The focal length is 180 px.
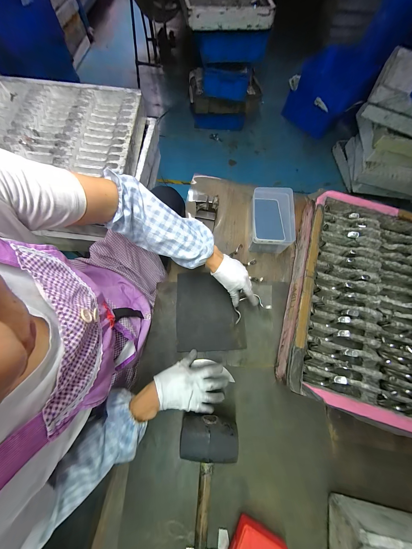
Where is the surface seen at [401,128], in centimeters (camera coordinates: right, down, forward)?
(132.5, -99.0, 122.8)

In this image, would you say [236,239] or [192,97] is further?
[192,97]

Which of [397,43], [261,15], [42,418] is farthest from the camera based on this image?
[397,43]

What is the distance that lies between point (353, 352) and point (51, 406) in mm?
547

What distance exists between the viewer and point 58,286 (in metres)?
0.23

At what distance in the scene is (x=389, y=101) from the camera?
47.06 inches

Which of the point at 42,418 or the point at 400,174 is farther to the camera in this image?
the point at 400,174

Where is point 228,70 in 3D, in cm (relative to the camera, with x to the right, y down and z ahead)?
(17.9, -160.3, 142.5)

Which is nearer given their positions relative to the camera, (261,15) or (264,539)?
(264,539)

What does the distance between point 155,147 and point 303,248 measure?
2.463 feet

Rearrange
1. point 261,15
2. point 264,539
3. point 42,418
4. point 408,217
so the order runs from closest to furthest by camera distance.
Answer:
1. point 42,418
2. point 264,539
3. point 408,217
4. point 261,15

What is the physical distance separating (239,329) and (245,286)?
0.407ft

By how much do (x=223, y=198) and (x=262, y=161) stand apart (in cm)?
175.3

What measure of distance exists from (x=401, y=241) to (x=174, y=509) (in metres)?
0.90

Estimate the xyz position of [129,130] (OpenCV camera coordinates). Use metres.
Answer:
(-0.262, -0.494, 0.621)

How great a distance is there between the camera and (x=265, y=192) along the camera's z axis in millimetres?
551

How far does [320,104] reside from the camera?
69.85 inches

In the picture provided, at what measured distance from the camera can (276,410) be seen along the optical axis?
0.43 meters

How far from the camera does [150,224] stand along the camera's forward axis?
0.36 metres

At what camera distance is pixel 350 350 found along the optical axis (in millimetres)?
415

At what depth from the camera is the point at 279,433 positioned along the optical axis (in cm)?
40.9

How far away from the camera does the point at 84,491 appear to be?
297 mm

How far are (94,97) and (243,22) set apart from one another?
1273 mm
